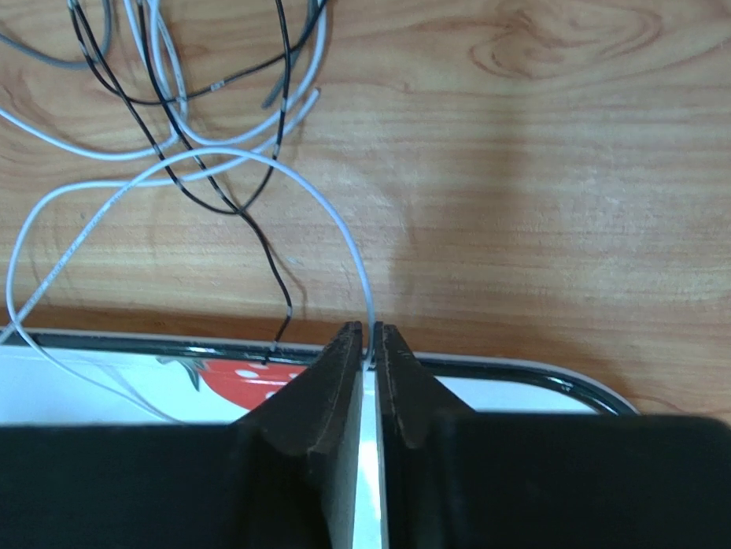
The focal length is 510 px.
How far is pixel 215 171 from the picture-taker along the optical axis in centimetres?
16.6

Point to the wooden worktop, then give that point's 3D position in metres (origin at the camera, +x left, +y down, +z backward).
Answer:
(580, 171), at (-0.060, -0.029, -0.141)

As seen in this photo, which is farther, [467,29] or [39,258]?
[39,258]

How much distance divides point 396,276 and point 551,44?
8.1 cm

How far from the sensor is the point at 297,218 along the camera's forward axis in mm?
169

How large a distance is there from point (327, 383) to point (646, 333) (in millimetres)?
112

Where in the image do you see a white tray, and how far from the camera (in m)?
(49, 383), 0.230 m

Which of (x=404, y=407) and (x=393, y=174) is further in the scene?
(x=393, y=174)

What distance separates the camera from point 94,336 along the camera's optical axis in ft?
0.641

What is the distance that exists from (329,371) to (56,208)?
0.151 m

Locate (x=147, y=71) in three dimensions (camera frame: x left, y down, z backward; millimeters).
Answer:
(68, -64, -158)

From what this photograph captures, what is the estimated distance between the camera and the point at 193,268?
18.8 cm

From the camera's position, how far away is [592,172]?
5.55 inches

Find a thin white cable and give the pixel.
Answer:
[214, 152]

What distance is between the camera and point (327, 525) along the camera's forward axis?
60 millimetres

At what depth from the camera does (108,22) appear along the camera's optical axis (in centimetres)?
15.7

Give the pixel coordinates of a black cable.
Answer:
(280, 282)

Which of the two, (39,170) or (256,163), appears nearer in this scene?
(256,163)

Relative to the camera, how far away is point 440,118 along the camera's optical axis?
5.71 inches

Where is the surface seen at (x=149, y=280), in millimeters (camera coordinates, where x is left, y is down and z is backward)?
(83, 2, -195)

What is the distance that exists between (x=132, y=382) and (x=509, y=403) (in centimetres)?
15.5

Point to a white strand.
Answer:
(354, 255)
